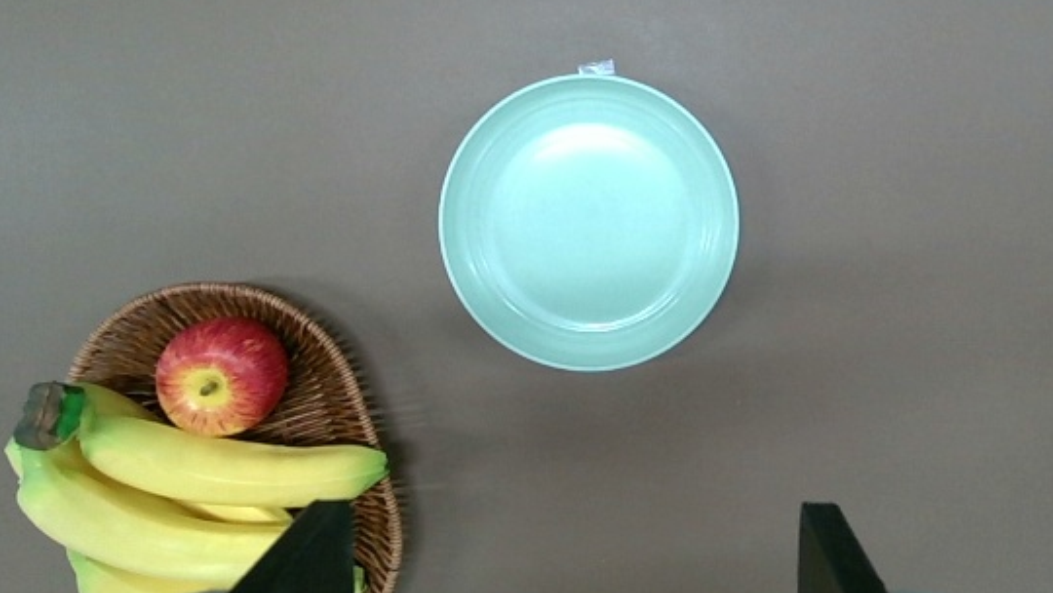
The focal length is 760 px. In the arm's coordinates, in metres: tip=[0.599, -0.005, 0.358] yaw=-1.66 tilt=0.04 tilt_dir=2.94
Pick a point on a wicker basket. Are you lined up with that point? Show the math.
Wicker basket: pixel (233, 299)
Going straight down, the gripper lands at: (614, 255)
Error right in the image ≈ -0.253 m
Error up in the image ≈ -0.021 m
Image right, in the arm's axes = (cos(yaw), sin(yaw)) = (cos(-1.66), sin(-1.66)) = (-0.089, -0.996)
Image up, in the arm's axes = (-sin(yaw), cos(yaw)) = (0.996, -0.089)
Move = error right * image right + error up * image up = -0.253 * (-0.089, -0.996) + (-0.021) * (0.996, -0.089) = (0.002, 0.254) m
Target = tip + move = (0.599, -0.005) + (0.002, 0.254) = (0.601, 0.249) m
Length of the move = sqrt(0.002^2 + 0.254^2) = 0.254 m
Lined up (within 0.02 m)? 0.254 >= 0.02, so no
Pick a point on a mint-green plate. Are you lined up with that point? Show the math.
Mint-green plate: pixel (591, 227)
Going straight down, the gripper lands at: (614, 255)
Error right in the image ≈ -0.015 m
Error up in the image ≈ 0.020 m
Image right, in the arm's axes = (cos(yaw), sin(yaw)) = (cos(-1.66), sin(-1.66)) = (-0.089, -0.996)
Image up, in the arm's axes = (-sin(yaw), cos(yaw)) = (0.996, -0.089)
Move = error right * image right + error up * image up = -0.015 * (-0.089, -0.996) + 0.020 * (0.996, -0.089) = (0.021, 0.013) m
Target = tip + move = (0.599, -0.005) + (0.021, 0.013) = (0.620, 0.008) m
Length of the move = sqrt(0.021^2 + 0.013^2) = 0.025 m
Lined up (within 0.02 m)? 0.025 >= 0.02, so no
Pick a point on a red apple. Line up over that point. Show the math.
Red apple: pixel (219, 375)
Going straight down, the gripper lands at: (614, 255)
Error right in the image ≈ -0.244 m
Error up in the image ≈ -0.060 m
Image right, in the arm's axes = (cos(yaw), sin(yaw)) = (cos(-1.66), sin(-1.66)) = (-0.089, -0.996)
Image up, in the arm's axes = (-sin(yaw), cos(yaw)) = (0.996, -0.089)
Move = error right * image right + error up * image up = -0.244 * (-0.089, -0.996) + (-0.060) * (0.996, -0.089) = (-0.038, 0.248) m
Target = tip + move = (0.599, -0.005) + (-0.038, 0.248) = (0.561, 0.243) m
Length of the move = sqrt((-0.038)^2 + 0.248^2) = 0.251 m
Lined up before moving (within 0.02 m)? 0.251 >= 0.02, so no
